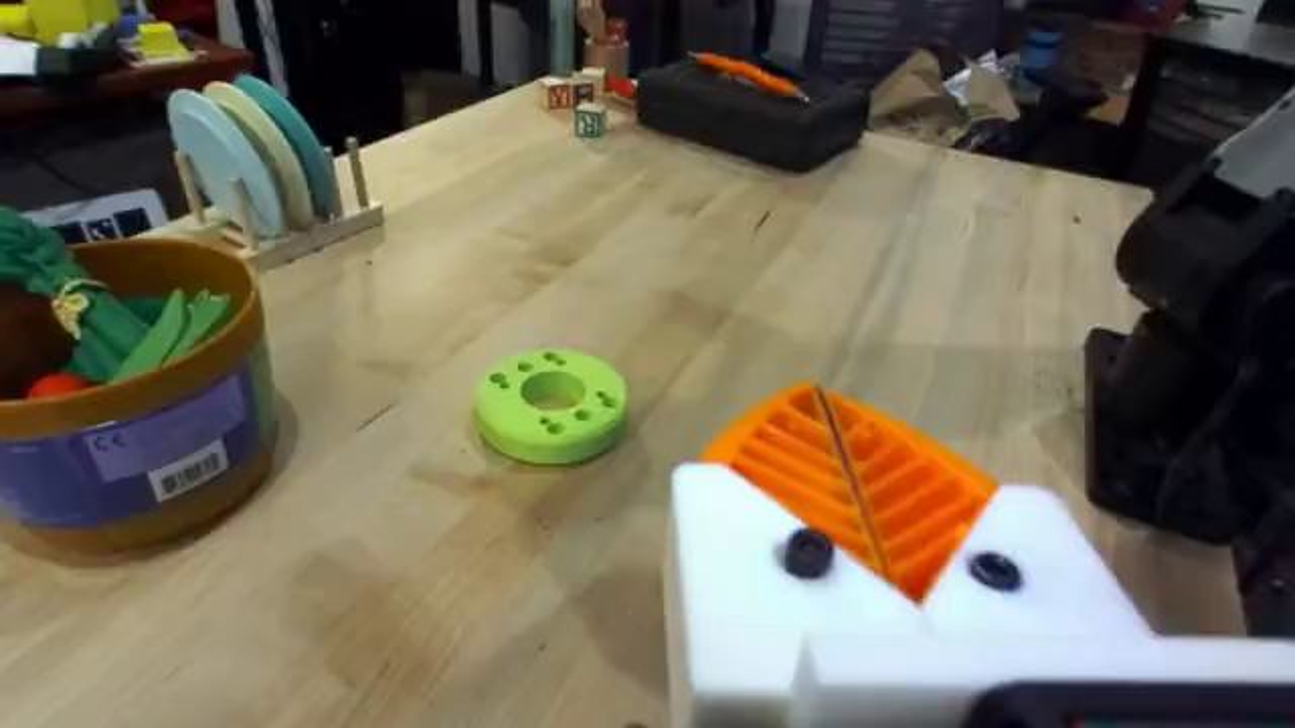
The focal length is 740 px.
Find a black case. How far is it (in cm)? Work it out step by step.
Pixel: (749, 102)
Edge pixels: (637, 99), (863, 134)
Apparent span = sqrt((863 - 637)^2 + (134 - 99)^2) = 229 px
Physical span: about 26.7 cm
Distance = focal length * physical span / apparent span = 740 * 26.7 / 229 = 86.3 cm
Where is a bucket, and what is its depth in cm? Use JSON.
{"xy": [122, 413], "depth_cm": 29.1}
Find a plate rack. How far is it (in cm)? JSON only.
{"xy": [304, 241], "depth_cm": 57.9}
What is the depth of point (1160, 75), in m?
1.448
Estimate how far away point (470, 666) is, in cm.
30.6
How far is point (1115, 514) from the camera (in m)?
0.404
